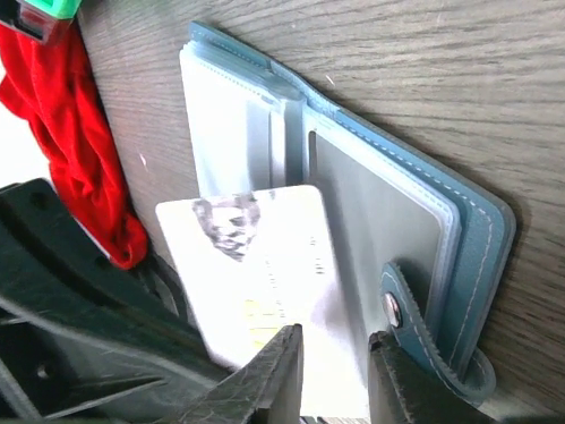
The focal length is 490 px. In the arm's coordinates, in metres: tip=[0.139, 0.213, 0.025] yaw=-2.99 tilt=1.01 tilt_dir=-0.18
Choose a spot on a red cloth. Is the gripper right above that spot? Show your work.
Red cloth: pixel (48, 93)
Spot straight below the gripper: (354, 328)
Gap right in the picture: about -0.401 m
Gap up in the picture: about -0.004 m
Picture right, in the arm's axes = (cos(yaw), sin(yaw)) = (cos(-2.99), sin(-2.99)) = (-0.989, -0.151)
Picture up, in the arm's axes = (-sin(yaw), cos(yaw)) = (0.151, -0.989)
Move = gap right * picture right + gap up * picture up = -0.401 * (-0.989, -0.151) + (-0.004) * (0.151, -0.989) = (0.396, 0.065) m
Target = tip + move = (0.139, 0.213) + (0.396, 0.065) = (0.535, 0.278) m
Length of the move = sqrt(0.396^2 + 0.065^2) = 0.401 m
Lined up (within 0.02 m)? 0.401 >= 0.02, so no
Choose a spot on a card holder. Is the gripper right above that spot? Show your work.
Card holder: pixel (421, 227)
Spot straight below the gripper: (354, 328)
Gap right in the picture: about 0.024 m
Gap up in the picture: about 0.046 m
Picture right, in the arm's axes = (cos(yaw), sin(yaw)) = (cos(-2.99), sin(-2.99)) = (-0.989, -0.151)
Picture up, in the arm's axes = (-sin(yaw), cos(yaw)) = (0.151, -0.989)
Move = gap right * picture right + gap up * picture up = 0.024 * (-0.989, -0.151) + 0.046 * (0.151, -0.989) = (-0.017, -0.049) m
Target = tip + move = (0.139, 0.213) + (-0.017, -0.049) = (0.122, 0.164) m
Length of the move = sqrt((-0.017)^2 + (-0.049)^2) = 0.052 m
Lined up (within 0.02 m)? 0.052 >= 0.02, so no
